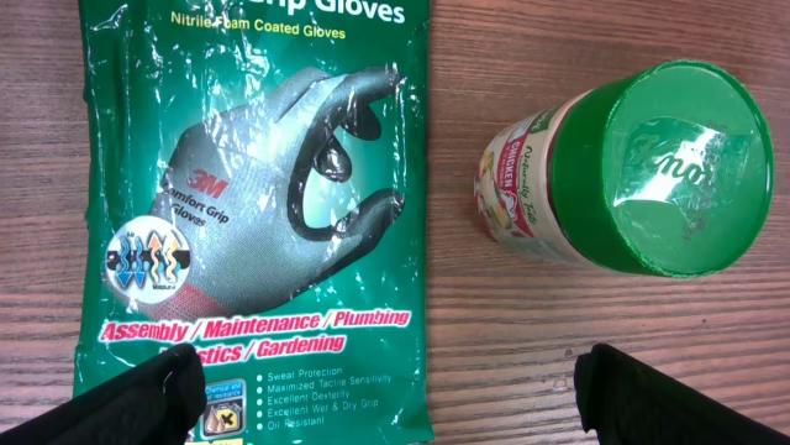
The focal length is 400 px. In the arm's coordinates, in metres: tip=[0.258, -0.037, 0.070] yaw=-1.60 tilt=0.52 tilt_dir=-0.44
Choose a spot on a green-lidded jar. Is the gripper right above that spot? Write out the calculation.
Green-lidded jar: pixel (623, 181)
Going straight down, the gripper lands at: (354, 307)
Offset right in the image: about 0.069 m
Offset up in the image: about 0.047 m
Image right, in the arm's axes = (cos(yaw), sin(yaw)) = (cos(-1.60), sin(-1.60)) = (-0.029, -1.000)
Image up, in the arm's axes = (-sin(yaw), cos(yaw)) = (1.000, -0.029)
Move = offset right * image right + offset up * image up = 0.069 * (-0.029, -1.000) + 0.047 * (1.000, -0.029) = (0.045, -0.070) m
New position = tip + move = (0.258, -0.037) + (0.045, -0.070) = (0.303, -0.107) m
Length of the move = sqrt(0.045^2 + (-0.070)^2) = 0.083 m
Lined up (within 0.02 m)? 0.083 >= 0.02, so no
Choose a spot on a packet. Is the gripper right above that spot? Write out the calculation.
Packet: pixel (256, 98)
Going straight down, the gripper lands at: (354, 307)
Offset right in the image: about -0.039 m
Offset up in the image: about 0.082 m
Image right, in the arm's axes = (cos(yaw), sin(yaw)) = (cos(-1.60), sin(-1.60)) = (-0.029, -1.000)
Image up, in the arm's axes = (-sin(yaw), cos(yaw)) = (1.000, -0.029)
Move = offset right * image right + offset up * image up = -0.039 * (-0.029, -1.000) + 0.082 * (1.000, -0.029) = (0.083, 0.037) m
New position = tip + move = (0.258, -0.037) + (0.083, 0.037) = (0.341, 0.000) m
Length of the move = sqrt(0.083^2 + 0.037^2) = 0.091 m
Lined up (within 0.02 m)? 0.091 >= 0.02, so no
